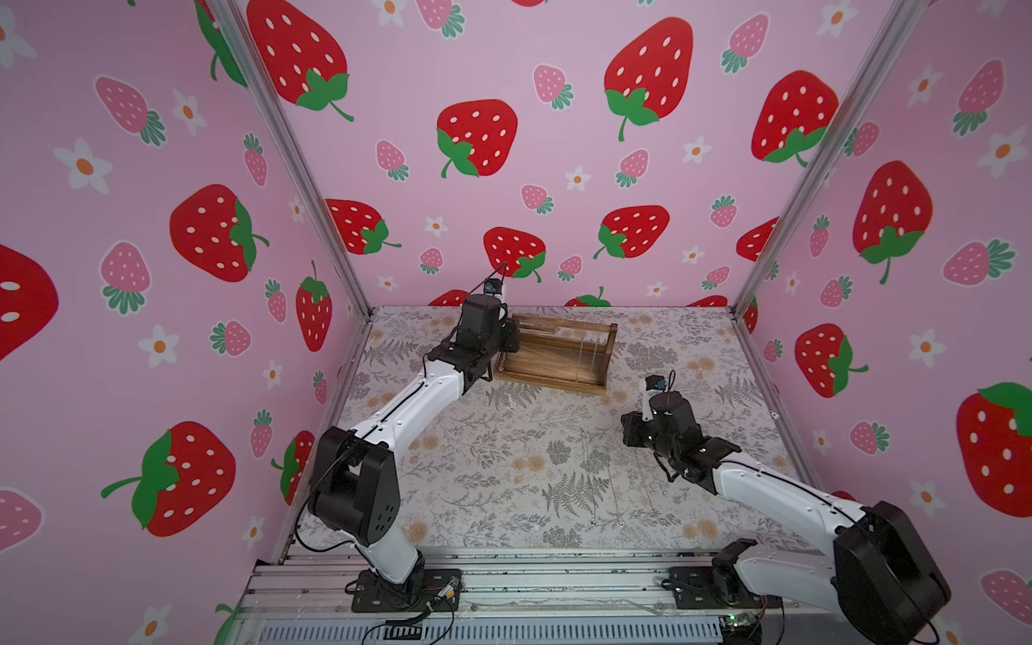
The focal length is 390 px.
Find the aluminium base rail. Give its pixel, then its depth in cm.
(512, 597), 75.3 cm
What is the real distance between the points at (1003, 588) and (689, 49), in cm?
101.9
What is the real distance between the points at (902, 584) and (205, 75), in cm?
123.9
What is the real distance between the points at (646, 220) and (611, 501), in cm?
71.5
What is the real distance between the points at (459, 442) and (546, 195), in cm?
65.1
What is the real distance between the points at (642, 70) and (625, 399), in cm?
73.7
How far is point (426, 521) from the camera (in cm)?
84.3
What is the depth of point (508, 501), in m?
0.867
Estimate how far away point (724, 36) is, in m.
0.749
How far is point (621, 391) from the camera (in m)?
1.048
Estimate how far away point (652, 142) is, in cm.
88.9
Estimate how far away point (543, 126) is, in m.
0.866
